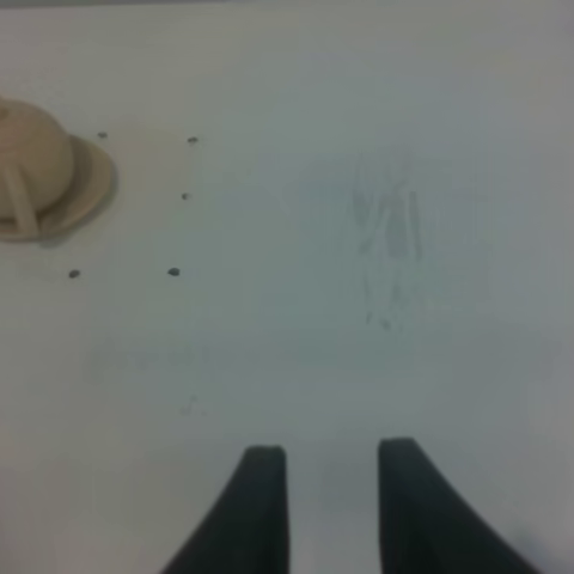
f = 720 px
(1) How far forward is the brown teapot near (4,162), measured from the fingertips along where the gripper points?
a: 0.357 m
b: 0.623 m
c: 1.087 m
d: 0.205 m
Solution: a
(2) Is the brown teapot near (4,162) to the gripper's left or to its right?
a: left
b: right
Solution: a
